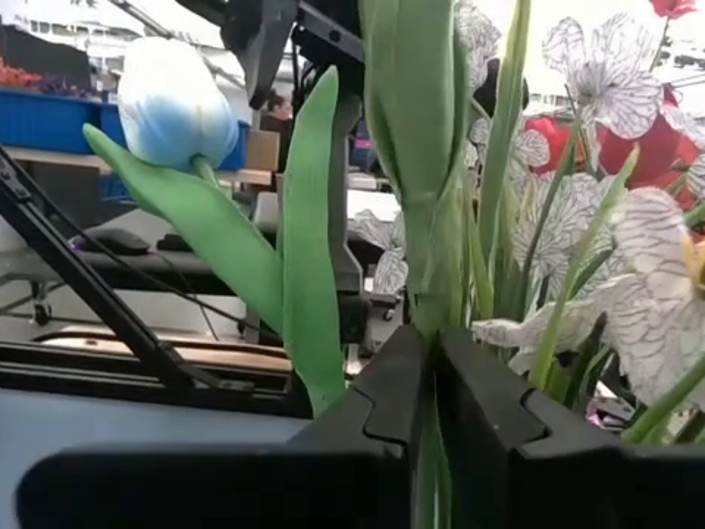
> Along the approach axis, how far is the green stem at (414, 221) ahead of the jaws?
0.6 in
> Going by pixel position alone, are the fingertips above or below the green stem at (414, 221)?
below
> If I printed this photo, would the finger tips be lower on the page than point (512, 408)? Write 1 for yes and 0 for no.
0
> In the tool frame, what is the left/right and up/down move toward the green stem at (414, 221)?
left: 0.1 in and up: 1.0 in
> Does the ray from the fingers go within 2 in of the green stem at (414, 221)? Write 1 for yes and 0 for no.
1
